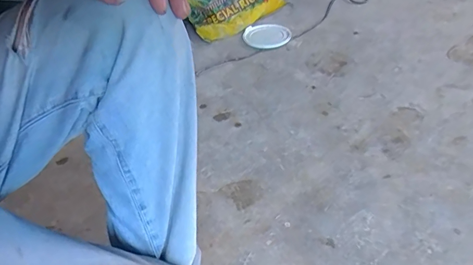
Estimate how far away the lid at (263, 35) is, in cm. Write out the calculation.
Endpoints: (242, 38), (291, 34)
True span ≈ 17.9 cm
Apparent span = √((291 − 242)² + (38 − 34)²) = 49 px
Focal length ≈ 360 px
Depth = focal length × true span / apparent span = 360 × 17.9 / 49 = 131.5 cm
